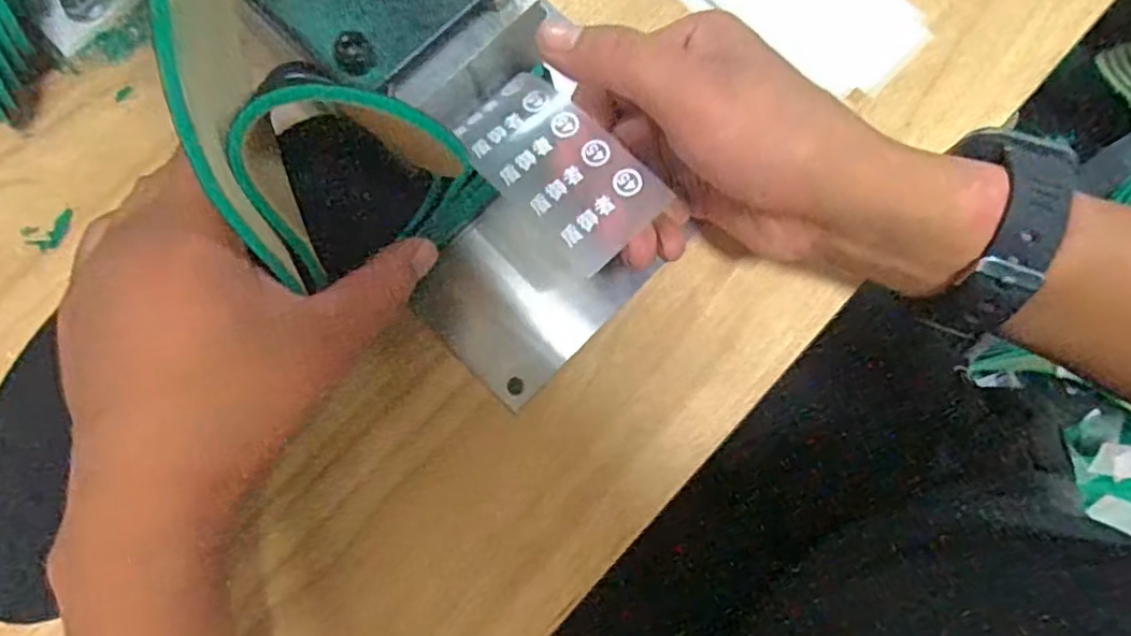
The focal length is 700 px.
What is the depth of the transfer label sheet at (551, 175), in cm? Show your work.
Edge pixels: (476, 109), (619, 253)
Actual size ≈ 7.5 cm
Size in the image = sqrt((619 - 476)^2 + (253 - 109)^2) = 203 px
Depth = focal length * actual size / size in the image = 700 * 7.5 / 203 = 25.9 cm
